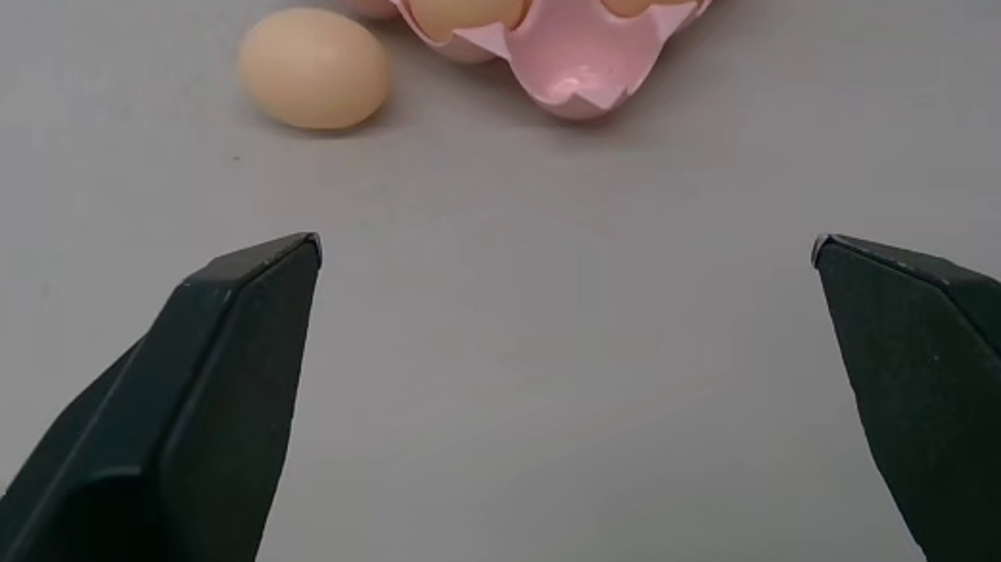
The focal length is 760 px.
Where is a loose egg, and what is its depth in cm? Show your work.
Location: (315, 70)
Endpoints: (238, 69), (390, 69)
Apparent span = 390 − 238 = 152 px
True span ≈ 4.6 cm
Distance from the camera = focal length × true span ÷ apparent span = 760 × 4.6 ÷ 152 = 23.0 cm
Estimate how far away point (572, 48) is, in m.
0.25
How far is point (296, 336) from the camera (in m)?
0.09
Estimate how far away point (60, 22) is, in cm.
28.3
